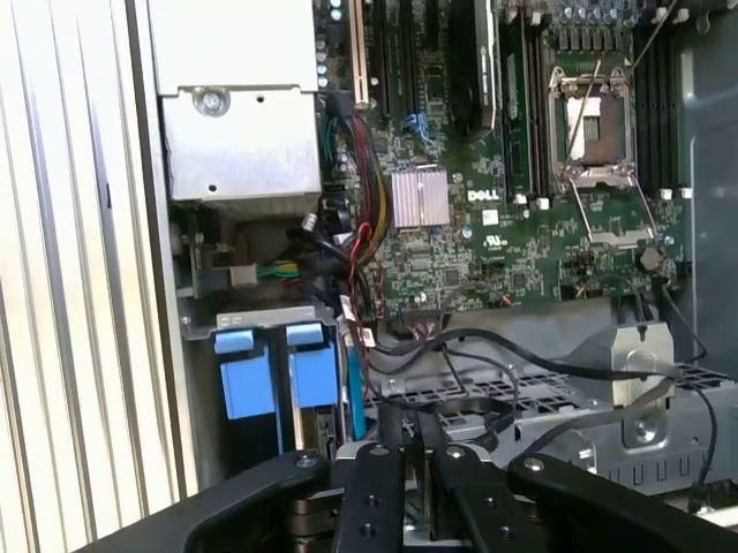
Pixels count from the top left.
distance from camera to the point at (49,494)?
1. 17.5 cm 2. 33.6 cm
2.
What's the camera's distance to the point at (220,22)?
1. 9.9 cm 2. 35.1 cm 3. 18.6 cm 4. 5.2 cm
3.
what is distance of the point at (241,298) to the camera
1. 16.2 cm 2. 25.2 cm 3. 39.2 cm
2.
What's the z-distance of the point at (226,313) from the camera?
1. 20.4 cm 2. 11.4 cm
1.
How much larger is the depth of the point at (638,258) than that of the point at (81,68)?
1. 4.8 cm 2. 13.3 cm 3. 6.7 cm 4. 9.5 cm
3.
